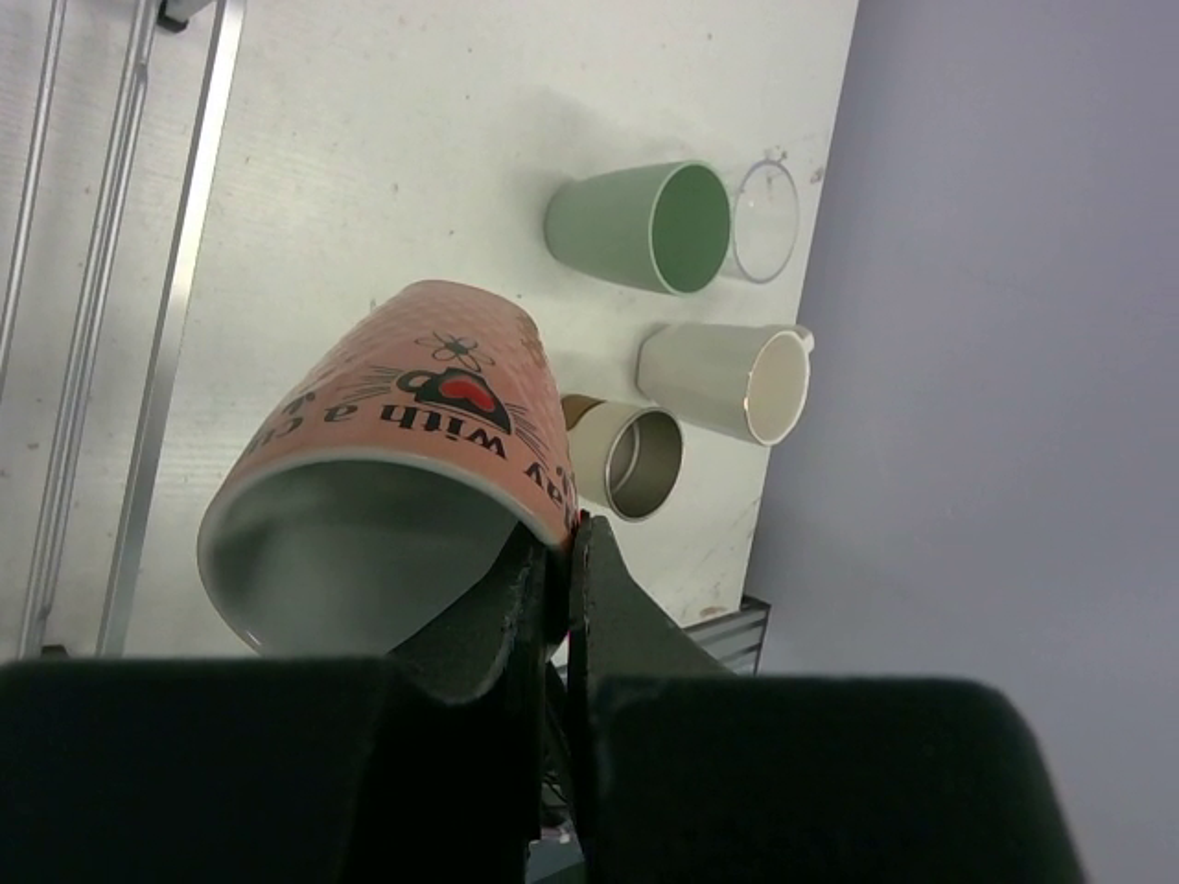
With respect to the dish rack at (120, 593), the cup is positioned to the right in the frame.
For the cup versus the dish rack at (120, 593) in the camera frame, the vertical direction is up.
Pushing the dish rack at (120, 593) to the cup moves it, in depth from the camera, farther
